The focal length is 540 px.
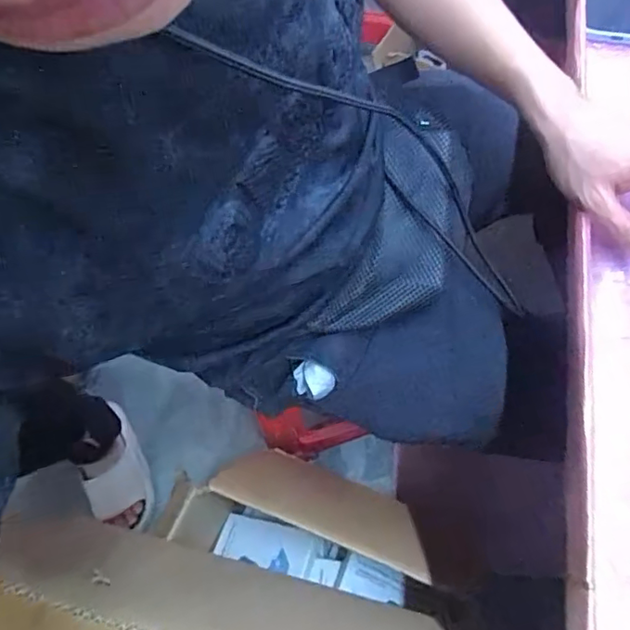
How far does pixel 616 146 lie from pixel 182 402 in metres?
0.926

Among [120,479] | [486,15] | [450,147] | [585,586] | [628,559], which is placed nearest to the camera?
[585,586]

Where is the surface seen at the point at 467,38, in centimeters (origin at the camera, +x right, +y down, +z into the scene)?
(13.7, -25.0, 46.1)

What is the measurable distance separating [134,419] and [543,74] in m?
0.946

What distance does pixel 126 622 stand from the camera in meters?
0.357

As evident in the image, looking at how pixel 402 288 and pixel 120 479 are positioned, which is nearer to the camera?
pixel 402 288

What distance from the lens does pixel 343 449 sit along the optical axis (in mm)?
1075

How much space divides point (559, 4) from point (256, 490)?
0.702m

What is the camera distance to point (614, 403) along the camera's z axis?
415mm

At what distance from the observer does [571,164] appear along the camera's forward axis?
0.398 meters

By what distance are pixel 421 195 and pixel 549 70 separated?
14.9 centimetres

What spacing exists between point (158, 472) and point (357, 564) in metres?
0.437

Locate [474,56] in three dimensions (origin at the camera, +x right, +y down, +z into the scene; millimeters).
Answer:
(143, -233, 459)

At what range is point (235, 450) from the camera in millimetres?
1104

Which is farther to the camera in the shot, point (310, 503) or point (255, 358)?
point (310, 503)

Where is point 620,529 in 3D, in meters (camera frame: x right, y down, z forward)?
(0.220, 0.153, 0.388)

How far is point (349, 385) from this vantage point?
1.745ft

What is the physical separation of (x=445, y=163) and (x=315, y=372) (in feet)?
0.756

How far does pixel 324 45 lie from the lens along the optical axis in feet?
0.929

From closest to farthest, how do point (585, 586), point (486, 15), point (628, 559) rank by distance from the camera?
point (585, 586) → point (628, 559) → point (486, 15)

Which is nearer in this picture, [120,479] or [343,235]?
[343,235]

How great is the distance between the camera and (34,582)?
0.380 meters

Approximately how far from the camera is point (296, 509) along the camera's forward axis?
30.50 inches
